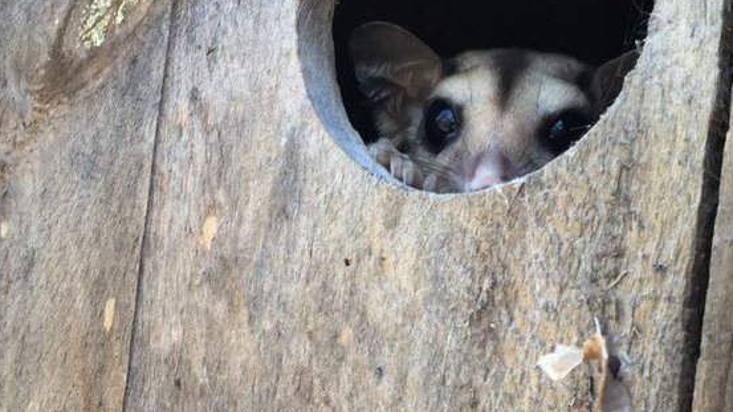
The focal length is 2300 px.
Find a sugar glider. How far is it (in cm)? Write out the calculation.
Location: (472, 109)
Edges: (367, 105), (603, 109)
Apparent size = √((603 − 367)² + (109 − 105)²) = 236 px
True size ≈ 3.8 cm
Distance = focal length × true size / apparent size = 2300 × 3.8 / 236 = 37.0 cm
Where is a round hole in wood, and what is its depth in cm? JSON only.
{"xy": [477, 4], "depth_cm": 39.1}
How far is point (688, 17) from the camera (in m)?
0.22
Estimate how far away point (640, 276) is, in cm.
21.6
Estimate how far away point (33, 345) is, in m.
0.25
